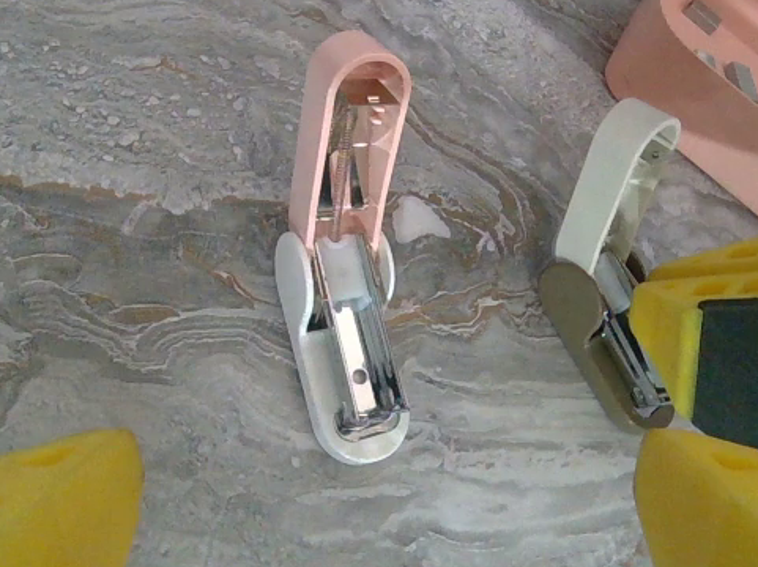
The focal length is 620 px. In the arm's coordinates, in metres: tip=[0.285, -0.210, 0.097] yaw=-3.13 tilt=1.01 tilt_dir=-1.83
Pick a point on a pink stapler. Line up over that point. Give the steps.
Pink stapler: at (334, 271)
Where the gripper would land: (266, 509)
Gap right in the image ≈ 0.009 m
Gap up in the image ≈ 0.059 m
Image right, in the arm's axes = (cos(yaw), sin(yaw)) = (cos(-3.13), sin(-3.13)) = (-1.000, -0.012)
Image up, in the arm's axes = (-sin(yaw), cos(yaw)) = (0.012, -1.000)
Move = gap right * image right + gap up * image up = 0.009 * (-1.000, -0.012) + 0.059 * (0.012, -1.000) = (-0.008, -0.059) m
New position = tip + move = (0.285, -0.210) + (-0.008, -0.059) = (0.277, -0.269) m
Distance to move = sqrt((-0.008)^2 + (-0.059)^2) = 0.060 m
Already lined up (within 0.02 m)? 0.060 >= 0.02, so no
